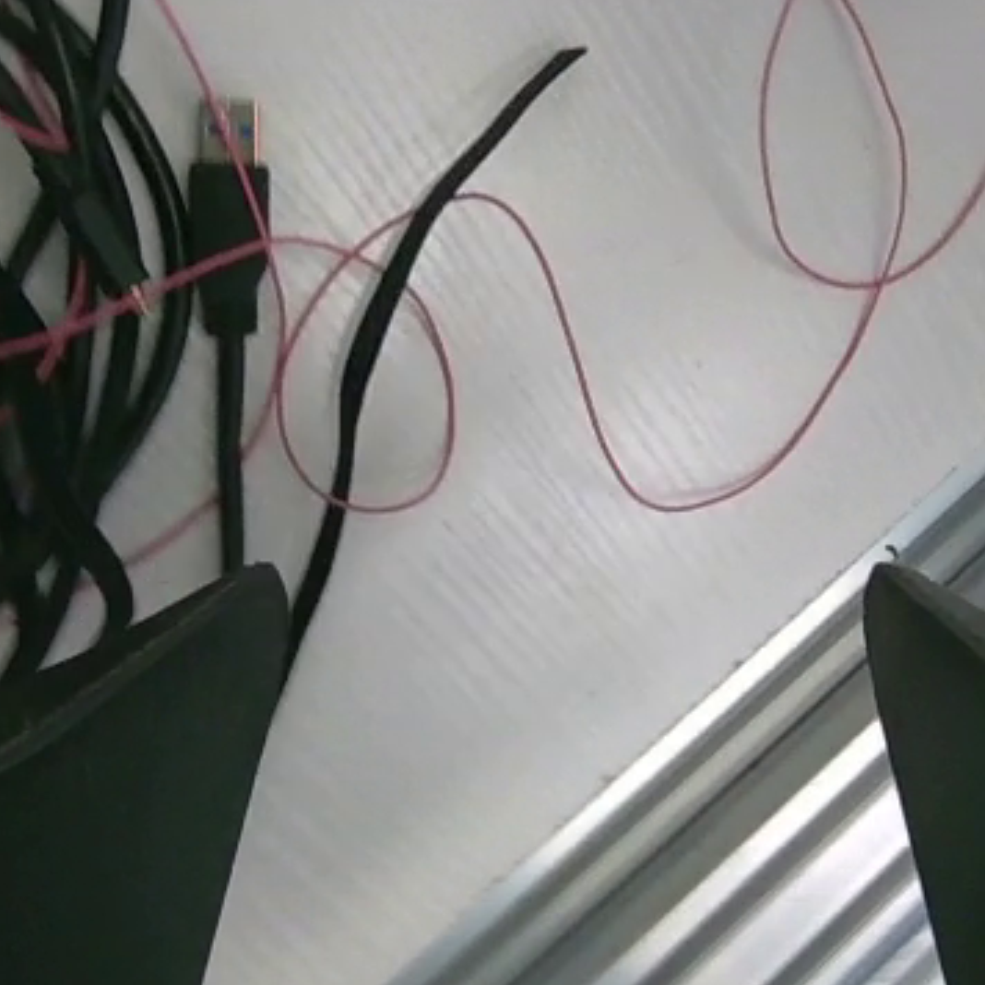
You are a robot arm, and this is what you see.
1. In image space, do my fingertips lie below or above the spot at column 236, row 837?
above
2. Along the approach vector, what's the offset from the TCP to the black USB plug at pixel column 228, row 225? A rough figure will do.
approx. 10 centimeters
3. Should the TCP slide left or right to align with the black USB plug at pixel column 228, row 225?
left
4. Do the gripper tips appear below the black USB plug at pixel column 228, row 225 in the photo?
yes
